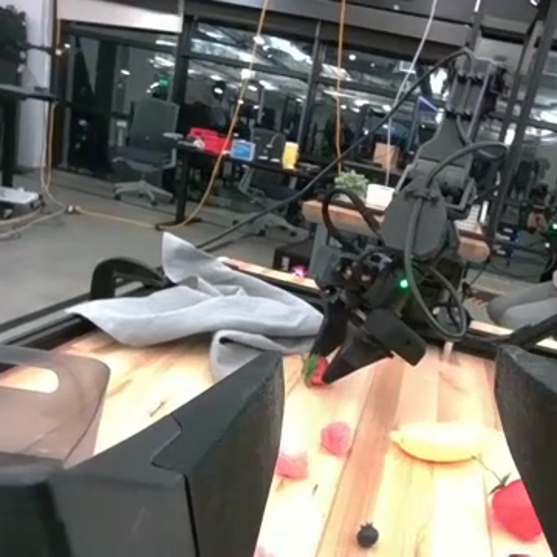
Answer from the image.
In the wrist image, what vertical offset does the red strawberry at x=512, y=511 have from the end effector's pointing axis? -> down 24.8 centimetres
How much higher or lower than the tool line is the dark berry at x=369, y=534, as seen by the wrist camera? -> down 22.9 centimetres
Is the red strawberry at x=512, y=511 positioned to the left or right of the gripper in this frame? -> right
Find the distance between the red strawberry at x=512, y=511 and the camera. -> 39.4 centimetres
